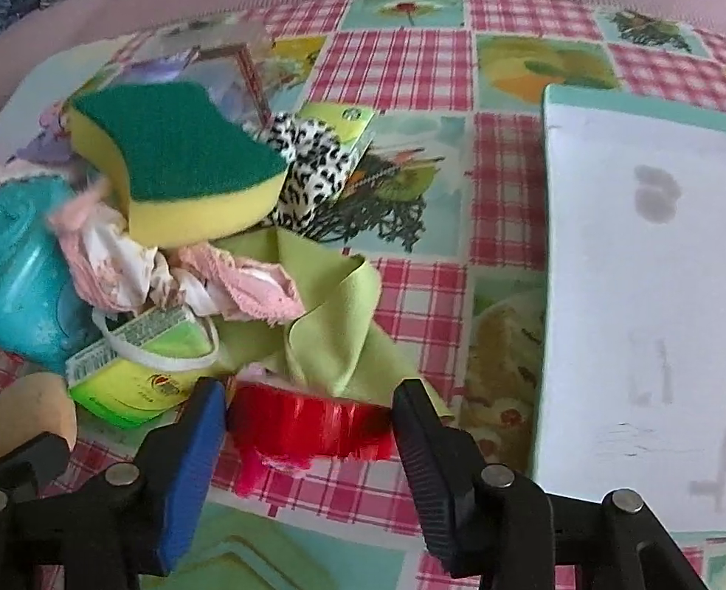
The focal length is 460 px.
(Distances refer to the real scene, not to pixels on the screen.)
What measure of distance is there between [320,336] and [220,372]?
1.78 inches

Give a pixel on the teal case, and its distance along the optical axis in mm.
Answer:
(15, 281), 144 mm

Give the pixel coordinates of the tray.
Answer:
[701, 309]

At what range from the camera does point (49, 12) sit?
0.73m

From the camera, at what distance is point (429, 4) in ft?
1.22

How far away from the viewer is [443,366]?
0.629ft

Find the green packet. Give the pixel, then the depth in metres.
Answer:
(133, 369), 0.163 metres

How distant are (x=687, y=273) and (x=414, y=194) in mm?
156

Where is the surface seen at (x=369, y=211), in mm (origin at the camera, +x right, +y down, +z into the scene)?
(4, -45, 242)

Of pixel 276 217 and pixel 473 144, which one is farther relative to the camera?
pixel 473 144

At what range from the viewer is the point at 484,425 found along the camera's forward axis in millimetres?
176

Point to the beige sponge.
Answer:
[29,413]

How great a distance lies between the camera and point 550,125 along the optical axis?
0.25 m

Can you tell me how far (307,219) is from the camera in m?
0.22

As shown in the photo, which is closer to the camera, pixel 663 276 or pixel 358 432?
pixel 358 432

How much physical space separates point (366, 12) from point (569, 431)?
15.61 inches

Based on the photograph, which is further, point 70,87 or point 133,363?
point 70,87

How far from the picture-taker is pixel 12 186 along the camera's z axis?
0.18 metres

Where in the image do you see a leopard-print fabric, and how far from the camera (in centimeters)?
(311,169), 20.7 centimeters

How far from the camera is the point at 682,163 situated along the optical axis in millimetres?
221

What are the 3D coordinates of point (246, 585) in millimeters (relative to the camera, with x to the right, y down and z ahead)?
(-42, 115, 147)

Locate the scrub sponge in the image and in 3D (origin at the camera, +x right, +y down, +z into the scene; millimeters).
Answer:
(178,161), at (-72, -52, 162)

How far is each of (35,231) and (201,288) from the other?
79mm
